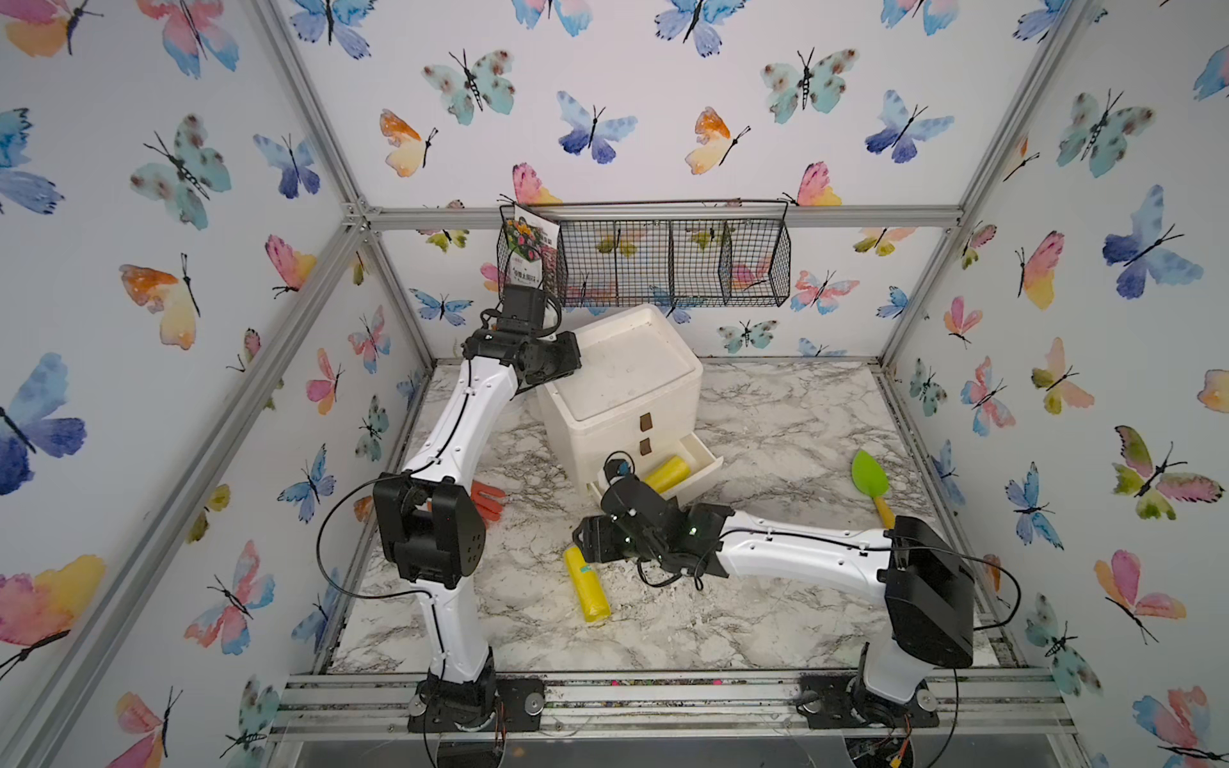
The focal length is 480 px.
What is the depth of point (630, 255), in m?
1.00
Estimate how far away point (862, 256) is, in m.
1.05
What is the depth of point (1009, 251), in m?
0.85
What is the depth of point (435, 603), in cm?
55.5
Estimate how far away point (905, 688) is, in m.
0.60
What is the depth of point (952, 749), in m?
0.71
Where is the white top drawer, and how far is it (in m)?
(644, 419), 0.855 m
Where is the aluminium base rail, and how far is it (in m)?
(300, 708), 0.761 m
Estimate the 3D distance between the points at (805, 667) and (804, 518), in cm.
27.4
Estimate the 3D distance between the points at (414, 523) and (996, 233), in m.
1.09
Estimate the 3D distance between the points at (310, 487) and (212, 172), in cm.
50.3
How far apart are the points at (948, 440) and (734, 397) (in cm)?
46.3
